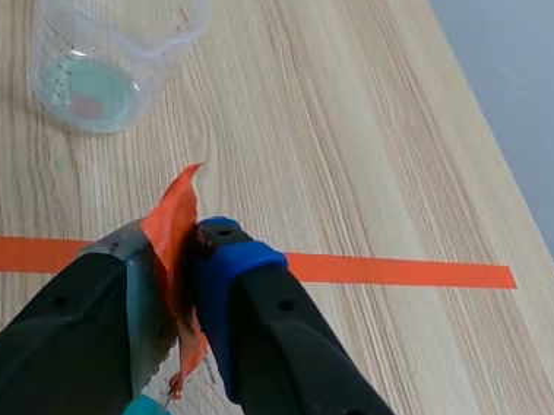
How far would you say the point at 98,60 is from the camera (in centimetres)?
28.7

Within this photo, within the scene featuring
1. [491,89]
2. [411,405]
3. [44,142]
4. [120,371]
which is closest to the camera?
[120,371]

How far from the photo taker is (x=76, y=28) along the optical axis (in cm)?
27.2

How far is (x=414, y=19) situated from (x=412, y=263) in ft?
1.04

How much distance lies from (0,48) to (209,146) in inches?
5.58

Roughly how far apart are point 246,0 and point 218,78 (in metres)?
0.11

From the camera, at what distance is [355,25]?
55.4 centimetres

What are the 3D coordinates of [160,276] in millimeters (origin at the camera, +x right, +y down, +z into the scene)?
(-24, 14, 114)

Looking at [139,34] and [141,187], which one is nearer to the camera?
[141,187]

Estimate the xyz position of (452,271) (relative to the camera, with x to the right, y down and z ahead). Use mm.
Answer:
(129, 47, 429)

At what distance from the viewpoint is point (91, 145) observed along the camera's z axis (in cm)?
33.5

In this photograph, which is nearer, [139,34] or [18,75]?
[18,75]

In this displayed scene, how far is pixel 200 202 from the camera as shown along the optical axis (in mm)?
353

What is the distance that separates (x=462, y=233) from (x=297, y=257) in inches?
6.45

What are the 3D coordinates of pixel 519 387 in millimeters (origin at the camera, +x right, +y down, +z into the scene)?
(167, 125, 398)

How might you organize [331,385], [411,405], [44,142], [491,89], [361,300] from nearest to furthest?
[331,385] < [44,142] < [411,405] < [361,300] < [491,89]

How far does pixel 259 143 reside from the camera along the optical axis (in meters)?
0.41

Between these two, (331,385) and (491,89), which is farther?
(491,89)

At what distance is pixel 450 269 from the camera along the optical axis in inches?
16.90

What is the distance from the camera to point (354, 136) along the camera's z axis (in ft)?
1.51

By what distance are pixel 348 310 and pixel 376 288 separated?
0.03 metres

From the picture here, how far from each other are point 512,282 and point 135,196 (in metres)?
0.30

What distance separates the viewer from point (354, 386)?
7.4cm
